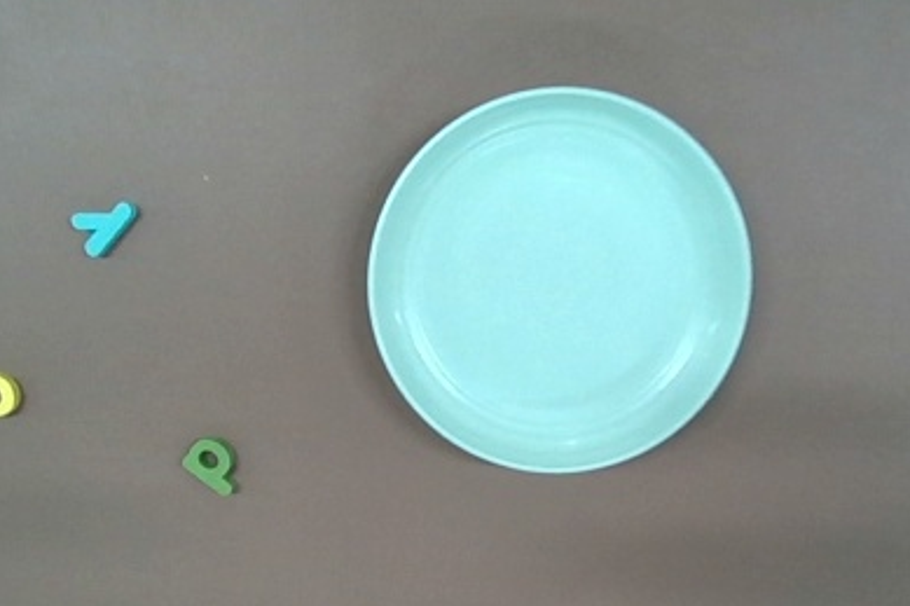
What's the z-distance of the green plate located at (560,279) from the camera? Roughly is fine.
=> Roughly 49 cm from the viewpoint.
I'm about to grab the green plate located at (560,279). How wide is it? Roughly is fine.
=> My estimate is 20 cm.
